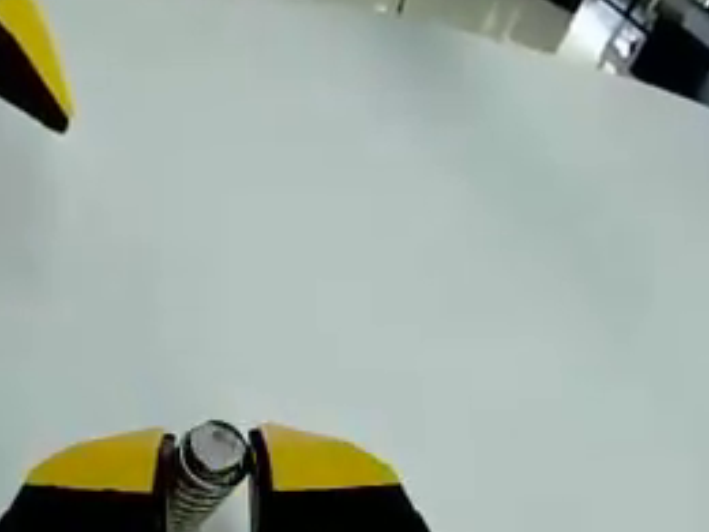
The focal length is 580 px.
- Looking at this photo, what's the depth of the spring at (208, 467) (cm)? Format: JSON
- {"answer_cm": 11.5}
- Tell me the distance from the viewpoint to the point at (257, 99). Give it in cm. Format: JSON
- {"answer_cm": 31.0}
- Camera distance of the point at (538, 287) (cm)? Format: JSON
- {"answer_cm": 29.0}
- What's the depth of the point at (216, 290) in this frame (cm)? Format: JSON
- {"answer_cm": 20.9}
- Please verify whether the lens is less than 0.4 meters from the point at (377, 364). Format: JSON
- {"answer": true}
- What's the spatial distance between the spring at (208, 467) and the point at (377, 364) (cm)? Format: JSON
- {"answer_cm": 10.8}
